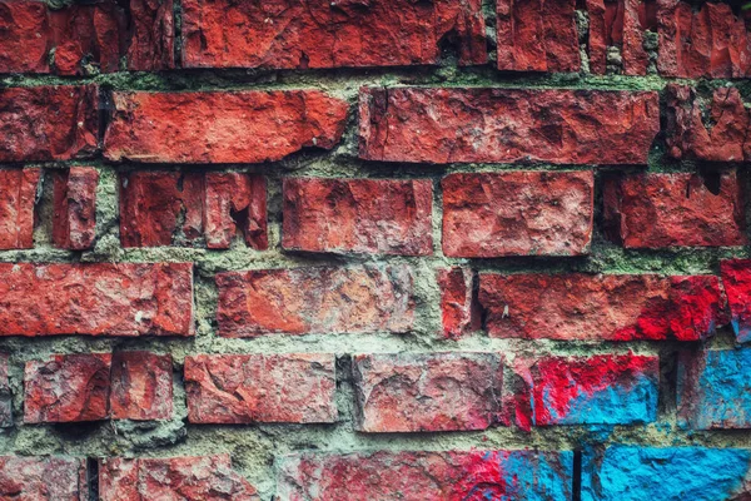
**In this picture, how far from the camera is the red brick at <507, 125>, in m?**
0.968 metres

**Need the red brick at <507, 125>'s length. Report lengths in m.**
0.250 metres

